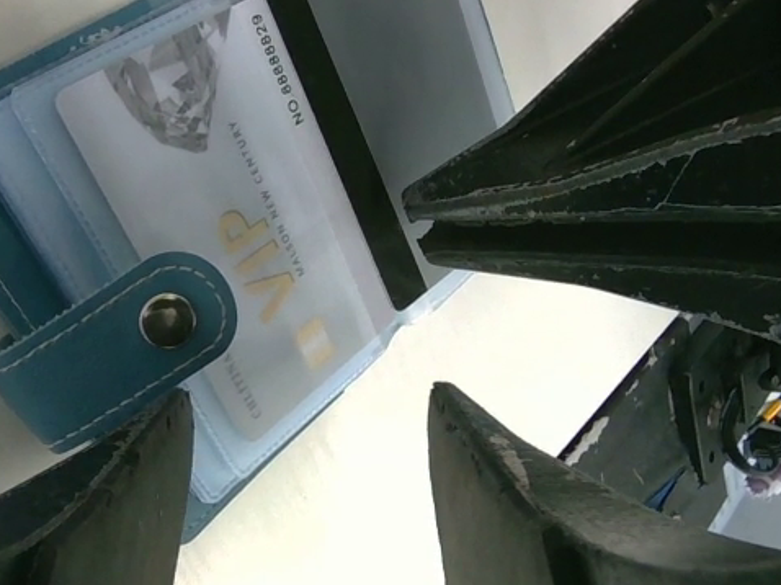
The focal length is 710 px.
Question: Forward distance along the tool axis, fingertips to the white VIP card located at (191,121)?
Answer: 1.5 inches more.

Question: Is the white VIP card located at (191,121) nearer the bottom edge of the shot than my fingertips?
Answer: No.

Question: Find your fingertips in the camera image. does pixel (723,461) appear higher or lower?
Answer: Pixel (723,461) is lower in the camera image.

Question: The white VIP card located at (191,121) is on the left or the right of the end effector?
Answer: My answer: left.

